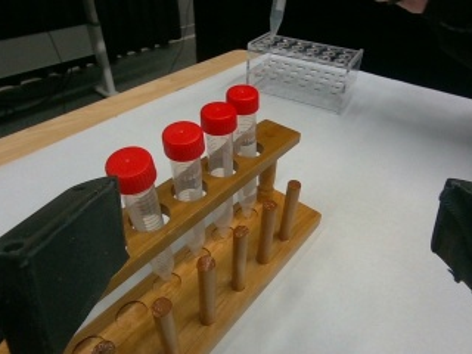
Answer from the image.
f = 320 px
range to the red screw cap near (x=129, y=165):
14.3 centimeters.
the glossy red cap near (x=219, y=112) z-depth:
17.9 centimeters.
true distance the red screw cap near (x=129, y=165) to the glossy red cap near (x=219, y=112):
6.1 centimeters.
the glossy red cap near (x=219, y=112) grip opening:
2.0 centimeters.
